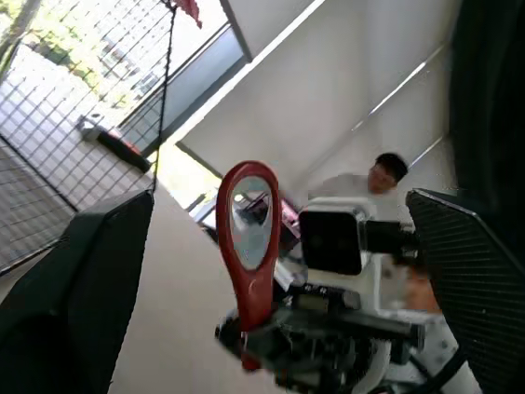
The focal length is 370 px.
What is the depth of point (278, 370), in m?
0.15
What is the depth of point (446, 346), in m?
0.27
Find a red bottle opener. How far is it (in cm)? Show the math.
Position in the image: (249, 242)
Opposite edges: (248, 161), (248, 331)
Apparent size = 331 − 161 = 170 px
Physical size ≈ 6.6 cm
Depth = focal length × physical size ÷ apparent size = 370 × 6.6 ÷ 170 = 14.4 cm
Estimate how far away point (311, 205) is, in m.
0.23
